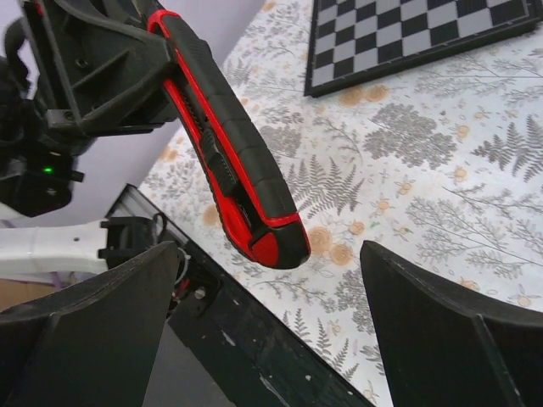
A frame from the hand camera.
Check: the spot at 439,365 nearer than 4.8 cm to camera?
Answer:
No.
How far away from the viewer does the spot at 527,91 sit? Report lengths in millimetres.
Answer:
380 mm.
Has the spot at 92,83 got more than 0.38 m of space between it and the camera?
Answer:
No.
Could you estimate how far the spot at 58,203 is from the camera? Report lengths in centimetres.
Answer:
32.3 cm.
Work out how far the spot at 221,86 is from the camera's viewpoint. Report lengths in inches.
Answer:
6.0 in.
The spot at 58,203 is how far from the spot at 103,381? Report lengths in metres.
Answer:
0.292 m.
